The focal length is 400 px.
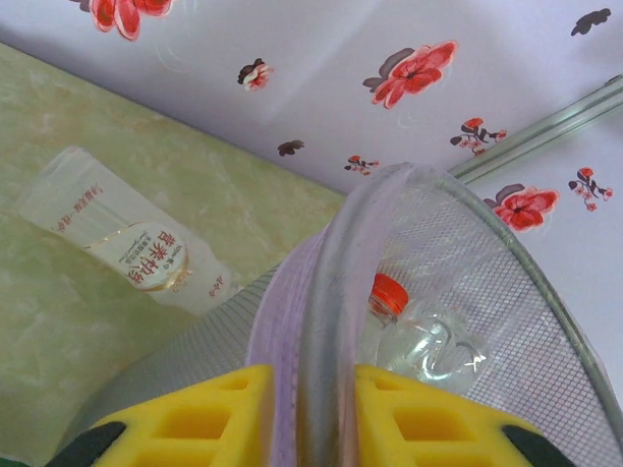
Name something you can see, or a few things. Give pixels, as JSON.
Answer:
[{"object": "clear bottle", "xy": [133, 250]}]

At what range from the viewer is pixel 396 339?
27.3 cm

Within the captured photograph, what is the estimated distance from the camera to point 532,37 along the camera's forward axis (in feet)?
1.638

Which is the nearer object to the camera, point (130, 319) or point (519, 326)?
point (519, 326)

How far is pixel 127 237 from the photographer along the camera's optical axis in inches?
11.99

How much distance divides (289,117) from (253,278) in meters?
0.228

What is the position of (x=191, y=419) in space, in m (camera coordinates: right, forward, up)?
(-0.022, 0.073, -0.034)

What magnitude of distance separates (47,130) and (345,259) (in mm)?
364

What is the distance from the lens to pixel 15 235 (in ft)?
0.992

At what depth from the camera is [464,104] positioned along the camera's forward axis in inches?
23.19

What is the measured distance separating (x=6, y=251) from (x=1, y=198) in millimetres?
45

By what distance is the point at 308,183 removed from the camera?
25.24 inches

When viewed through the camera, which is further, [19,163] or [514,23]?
[514,23]

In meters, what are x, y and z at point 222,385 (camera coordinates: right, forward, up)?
(-0.018, 0.081, -0.031)

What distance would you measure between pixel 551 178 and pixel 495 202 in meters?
0.094

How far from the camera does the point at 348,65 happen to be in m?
0.487

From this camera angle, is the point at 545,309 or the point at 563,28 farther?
the point at 563,28

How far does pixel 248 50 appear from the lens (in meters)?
0.441
